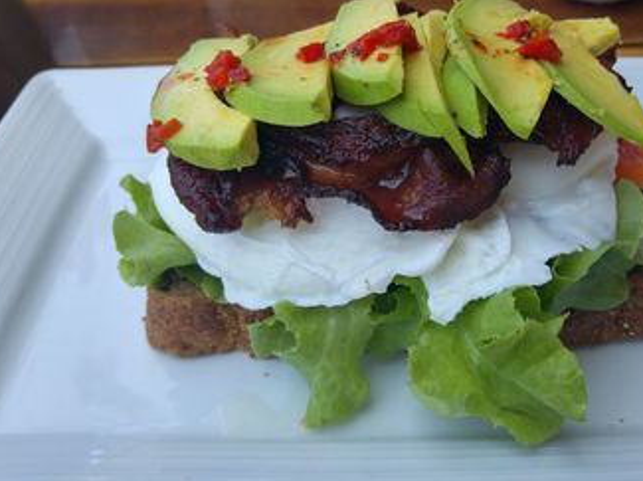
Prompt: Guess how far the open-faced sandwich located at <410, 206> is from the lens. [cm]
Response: 29.9cm

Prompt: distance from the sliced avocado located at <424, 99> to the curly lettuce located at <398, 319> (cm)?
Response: 5.9cm

